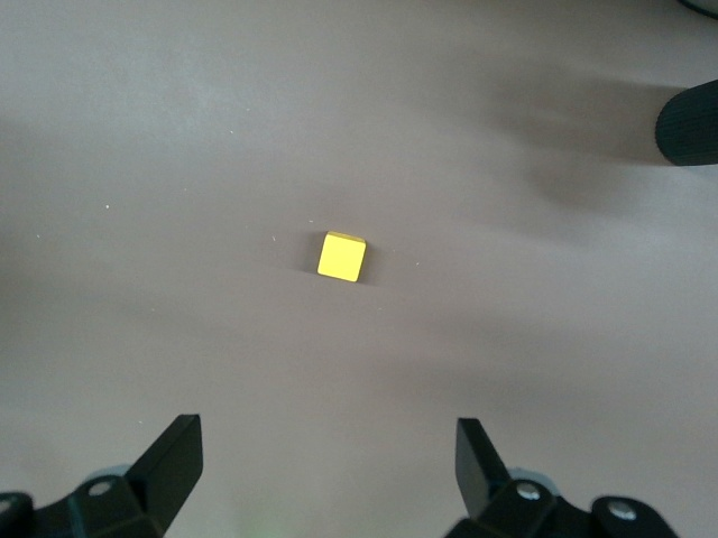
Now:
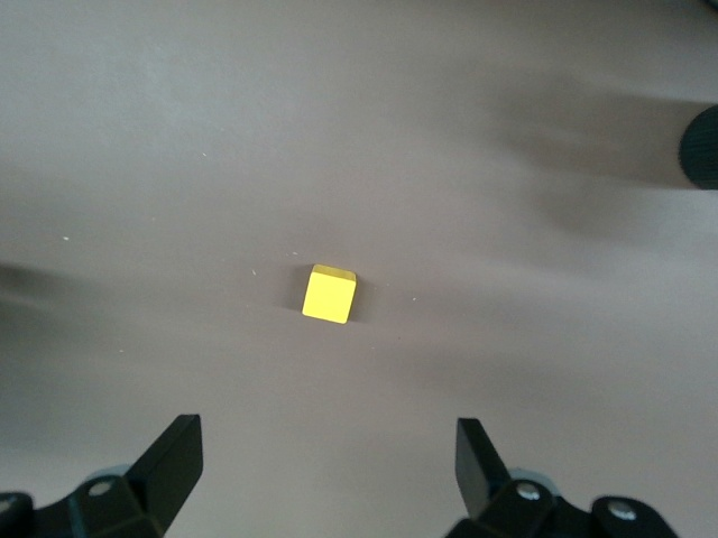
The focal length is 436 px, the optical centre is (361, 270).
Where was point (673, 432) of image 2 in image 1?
[655, 391]
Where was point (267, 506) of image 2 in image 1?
[282, 456]
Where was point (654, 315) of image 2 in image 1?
[636, 281]
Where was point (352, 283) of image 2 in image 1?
[363, 245]
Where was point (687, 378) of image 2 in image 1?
[667, 340]
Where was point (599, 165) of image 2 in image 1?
[584, 143]
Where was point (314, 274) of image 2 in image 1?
[328, 237]
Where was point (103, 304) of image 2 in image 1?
[139, 266]
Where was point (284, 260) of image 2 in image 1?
[301, 227]
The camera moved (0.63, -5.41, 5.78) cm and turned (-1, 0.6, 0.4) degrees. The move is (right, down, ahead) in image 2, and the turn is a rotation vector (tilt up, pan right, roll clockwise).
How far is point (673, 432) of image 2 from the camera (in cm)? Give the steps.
In image 1: (655, 391)
Lens distortion: small
Without the rotation = (655, 391) rotated by (1, -0.6, -0.4) degrees = (648, 380)
Disparity in y = 380 - 432 = -52 px
Pixels from centre = 380 - 270 = 110 px
Depth = (focal length · move down - pixels from centre · move ahead) / disparity = (436 · (-5.41) - 110 · 5.78) / (-52) = (-2358.76 - 635.8) / (-52) = -2994.56 / (-52) = 57.6 cm
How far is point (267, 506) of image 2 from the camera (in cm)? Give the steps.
In image 1: (282, 456)
Lens distortion: small
Without the rotation = (282, 456) rotated by (1, -0.6, -0.4) degrees = (279, 448)
Disparity in y = 448 - 506 = -58 px
Pixels from centre = 448 - 270 = 178 px
Depth = (focal length · move down - pixels from centre · move ahead) / disparity = (436 · (-5.41) - 178 · 5.78) / (-58) = (-2358.76 - 1028.84) / (-58) = -3387.6 / (-58) = 58.4 cm
